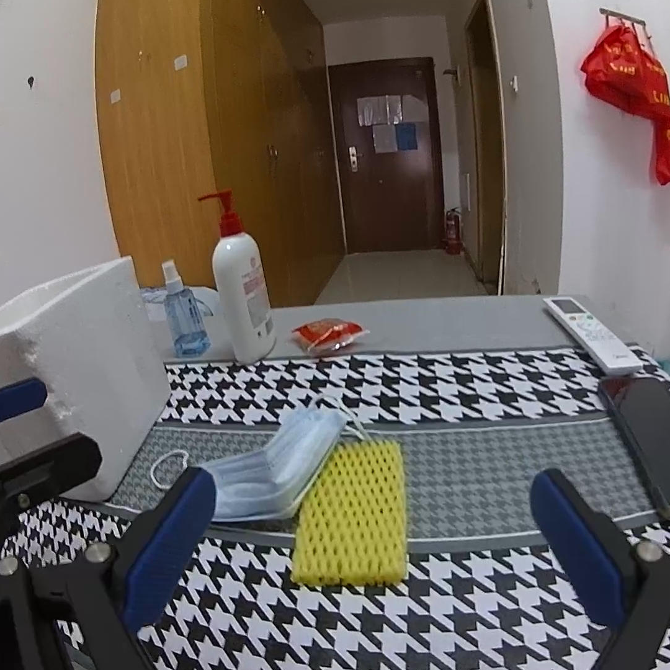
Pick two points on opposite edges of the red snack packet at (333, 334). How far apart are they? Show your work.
True size ≈ 8.2 cm
Edge pixels: (296, 342), (362, 328)
Size in the image = √((362 - 296)² + (342 - 328)²) = 67 px
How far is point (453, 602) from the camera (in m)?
0.173
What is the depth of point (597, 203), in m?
1.073
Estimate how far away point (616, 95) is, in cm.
81.9
